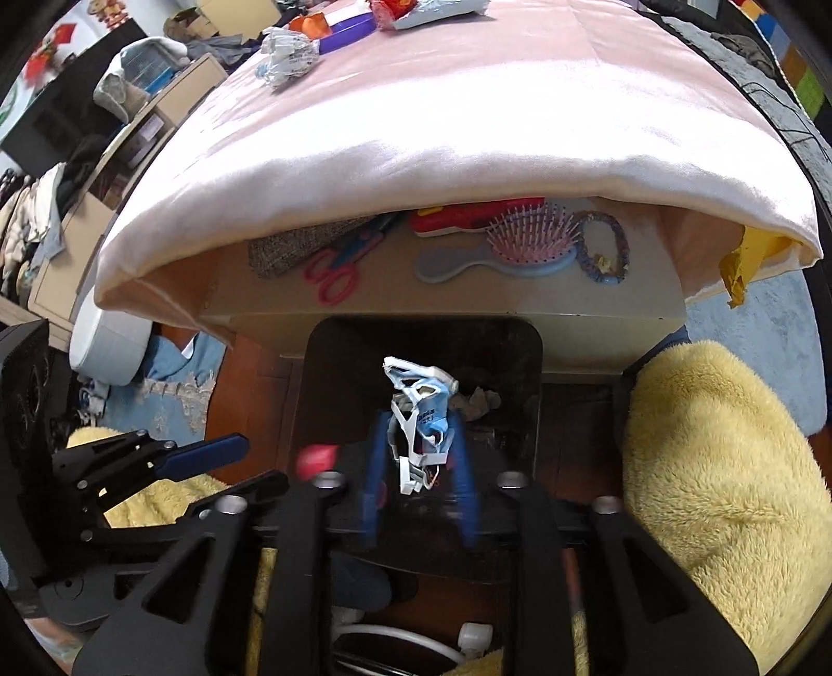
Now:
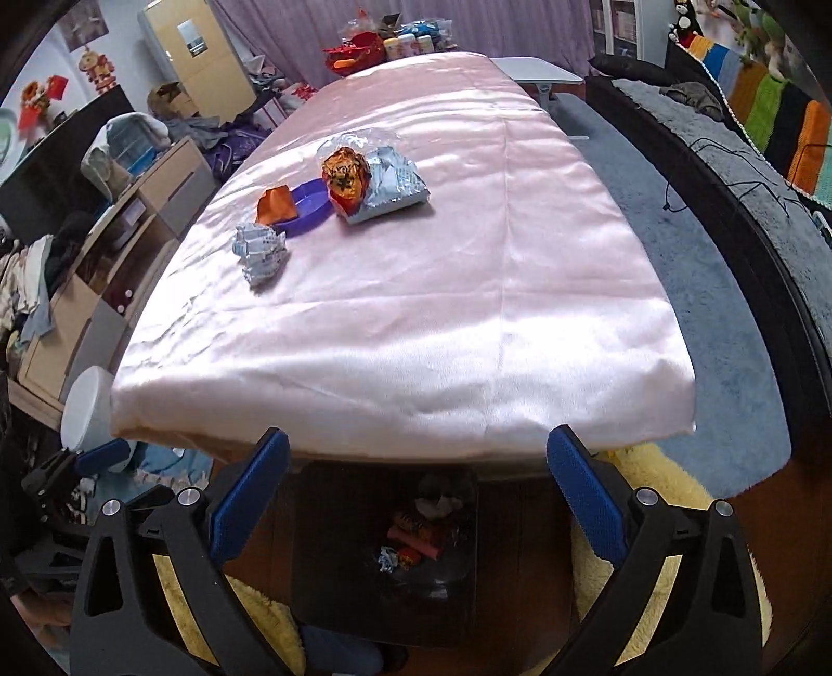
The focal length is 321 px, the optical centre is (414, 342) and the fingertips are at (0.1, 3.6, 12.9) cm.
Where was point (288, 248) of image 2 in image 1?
[321, 57]
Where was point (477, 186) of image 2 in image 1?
[538, 11]
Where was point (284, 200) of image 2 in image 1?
[318, 27]
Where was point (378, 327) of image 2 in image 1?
[439, 69]
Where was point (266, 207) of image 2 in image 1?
[299, 30]
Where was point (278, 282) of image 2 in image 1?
[309, 76]
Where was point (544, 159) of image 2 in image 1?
[609, 9]
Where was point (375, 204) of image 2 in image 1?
[425, 9]
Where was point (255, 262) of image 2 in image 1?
[281, 59]
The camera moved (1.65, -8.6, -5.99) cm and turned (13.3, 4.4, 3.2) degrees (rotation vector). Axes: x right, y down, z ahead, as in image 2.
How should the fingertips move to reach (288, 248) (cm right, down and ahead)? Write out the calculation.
Same point in image 1: (321, 57)
Lens distortion: too large to triangulate
Estimated depth ≈ 26.4 cm
Right of the camera ≈ -11.4 cm
Down from the camera ≈ -8.4 cm
Offset = (right, down, depth) − fingertips = (-11.4, -8.4, 26.4) − (0.1, 3.6, 12.9) = (-11.5, -12.0, 13.5) cm
If I closed now, would that point be between the fingertips? no
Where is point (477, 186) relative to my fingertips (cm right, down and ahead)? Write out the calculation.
Same point in image 1: (538, 11)
Lens distortion: too large to triangulate
Estimated depth ≈ 24.4 cm
Right of the camera ≈ 5.2 cm
Down from the camera ≈ -13.1 cm
Offset = (right, down, depth) − fingertips = (5.2, -13.1, 24.4) − (0.1, 3.6, 12.9) = (5.1, -16.7, 11.5) cm
If I closed now, would that point be between the fingertips? no
